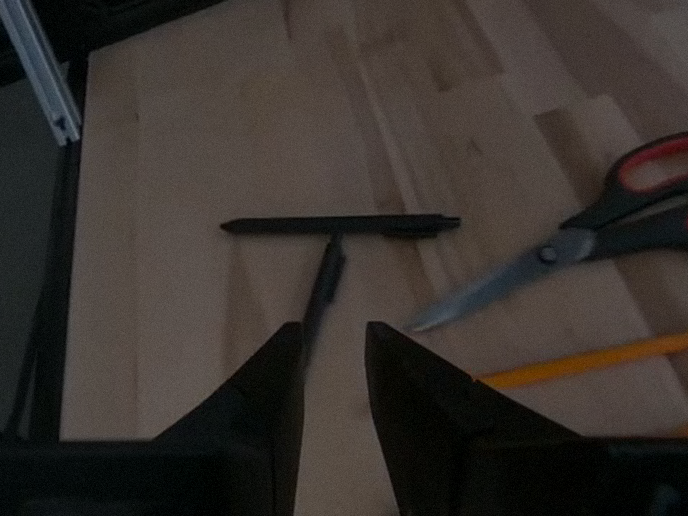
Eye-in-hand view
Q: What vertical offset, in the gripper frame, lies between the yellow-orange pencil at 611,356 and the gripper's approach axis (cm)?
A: 6.0 down
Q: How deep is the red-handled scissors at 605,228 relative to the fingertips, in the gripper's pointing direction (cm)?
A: 12.6
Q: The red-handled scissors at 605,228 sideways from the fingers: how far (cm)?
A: 14.4 right
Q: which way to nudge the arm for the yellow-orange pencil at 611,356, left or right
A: right
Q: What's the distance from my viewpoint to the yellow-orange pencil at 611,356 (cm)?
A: 20.9
